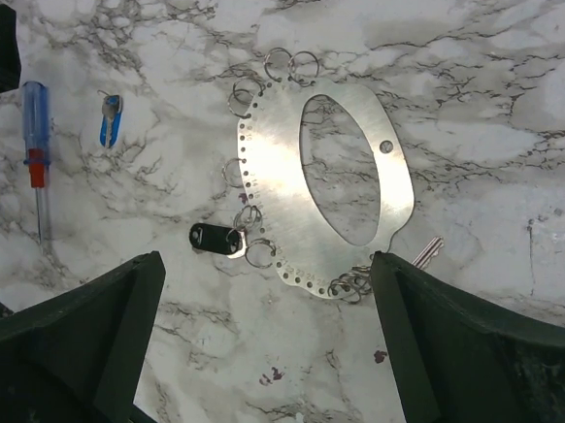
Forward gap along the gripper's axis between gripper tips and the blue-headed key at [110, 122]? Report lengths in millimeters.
231 millimeters
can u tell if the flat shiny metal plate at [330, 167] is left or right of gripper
right
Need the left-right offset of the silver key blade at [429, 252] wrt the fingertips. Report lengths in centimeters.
right: 10.1 centimeters
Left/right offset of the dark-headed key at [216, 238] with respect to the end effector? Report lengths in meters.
left: 0.044 meters
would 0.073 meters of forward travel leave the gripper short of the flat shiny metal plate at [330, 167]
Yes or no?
yes
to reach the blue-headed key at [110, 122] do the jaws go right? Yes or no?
no
